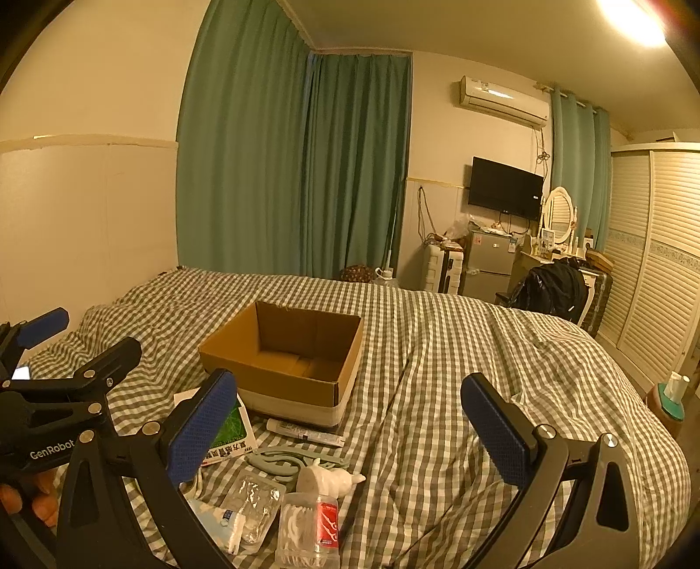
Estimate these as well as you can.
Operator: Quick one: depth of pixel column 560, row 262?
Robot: about 121.6 cm
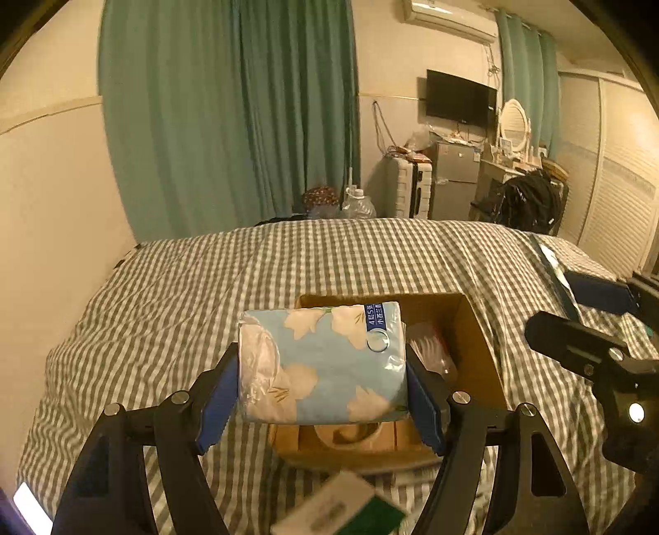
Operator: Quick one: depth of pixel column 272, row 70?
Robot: about 153.3 cm
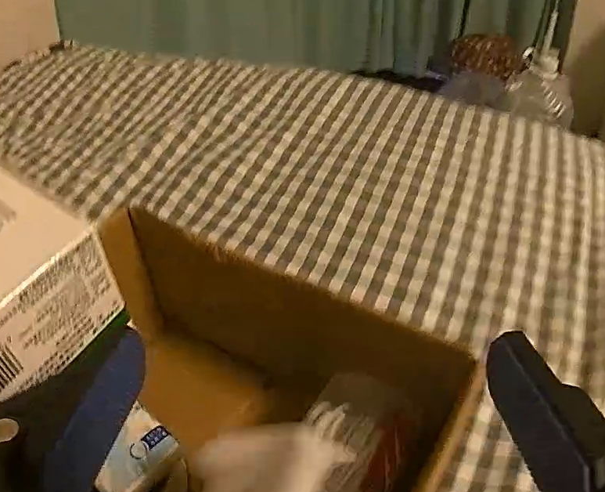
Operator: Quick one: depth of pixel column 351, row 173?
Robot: about 42.9 cm
